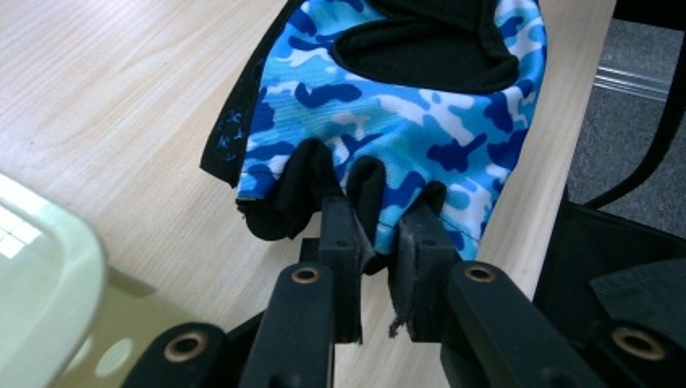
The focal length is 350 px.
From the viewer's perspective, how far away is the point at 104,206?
0.173 m

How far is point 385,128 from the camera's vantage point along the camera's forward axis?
0.087 meters

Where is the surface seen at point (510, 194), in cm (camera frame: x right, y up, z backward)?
(7.6, 0.0, -16.0)

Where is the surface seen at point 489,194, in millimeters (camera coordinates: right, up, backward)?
(39, 0, -93)

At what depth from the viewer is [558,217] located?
0.267 m

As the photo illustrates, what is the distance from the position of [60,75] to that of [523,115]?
0.273 m

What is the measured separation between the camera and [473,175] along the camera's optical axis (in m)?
0.092

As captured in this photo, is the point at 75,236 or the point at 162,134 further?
the point at 162,134

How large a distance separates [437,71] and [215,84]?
0.518 feet

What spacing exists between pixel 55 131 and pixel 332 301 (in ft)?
0.729

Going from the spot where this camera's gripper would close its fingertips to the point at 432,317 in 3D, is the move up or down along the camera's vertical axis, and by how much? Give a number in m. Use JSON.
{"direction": "down", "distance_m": 0.018}

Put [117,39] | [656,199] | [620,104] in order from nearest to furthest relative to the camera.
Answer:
[117,39] < [656,199] < [620,104]

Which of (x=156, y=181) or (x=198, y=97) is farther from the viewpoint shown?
(x=198, y=97)

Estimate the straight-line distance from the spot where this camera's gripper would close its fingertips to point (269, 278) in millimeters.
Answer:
61

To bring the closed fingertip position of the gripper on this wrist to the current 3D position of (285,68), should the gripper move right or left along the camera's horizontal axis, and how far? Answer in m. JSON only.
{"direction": "left", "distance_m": 0.025}

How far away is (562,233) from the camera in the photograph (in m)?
0.252

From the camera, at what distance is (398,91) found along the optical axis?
0.086 meters

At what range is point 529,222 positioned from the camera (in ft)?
0.500

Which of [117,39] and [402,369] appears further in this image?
[117,39]

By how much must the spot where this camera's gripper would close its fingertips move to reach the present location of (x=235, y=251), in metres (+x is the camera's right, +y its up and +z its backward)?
(-0.057, -0.018, -0.042)

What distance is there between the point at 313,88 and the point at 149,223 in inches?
4.78

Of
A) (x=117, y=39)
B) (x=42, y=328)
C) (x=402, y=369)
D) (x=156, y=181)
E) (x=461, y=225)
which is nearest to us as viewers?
(x=42, y=328)

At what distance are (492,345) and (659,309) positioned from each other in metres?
0.225

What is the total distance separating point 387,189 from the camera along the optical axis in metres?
0.089

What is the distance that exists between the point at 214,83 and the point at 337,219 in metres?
0.166

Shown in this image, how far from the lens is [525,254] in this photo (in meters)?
0.145

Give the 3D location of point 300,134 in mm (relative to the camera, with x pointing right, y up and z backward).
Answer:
(-11, 15, -91)
